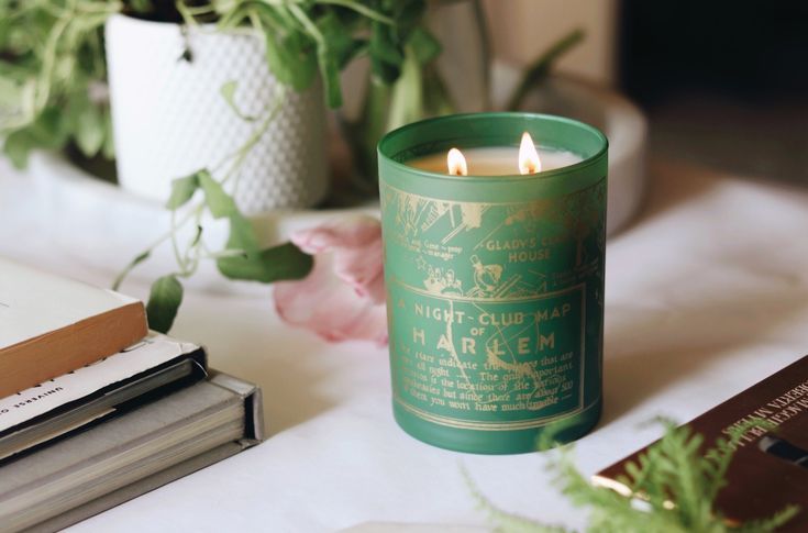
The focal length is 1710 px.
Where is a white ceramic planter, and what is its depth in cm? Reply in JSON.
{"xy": [205, 121], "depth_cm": 75.6}
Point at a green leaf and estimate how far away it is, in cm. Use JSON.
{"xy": [267, 265], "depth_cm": 68.4}
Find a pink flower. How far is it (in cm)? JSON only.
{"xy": [339, 282], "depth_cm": 69.1}
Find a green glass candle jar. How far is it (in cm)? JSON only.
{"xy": [494, 278], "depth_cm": 58.3}
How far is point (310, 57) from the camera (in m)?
0.727
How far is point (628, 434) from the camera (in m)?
0.621
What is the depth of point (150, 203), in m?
0.775
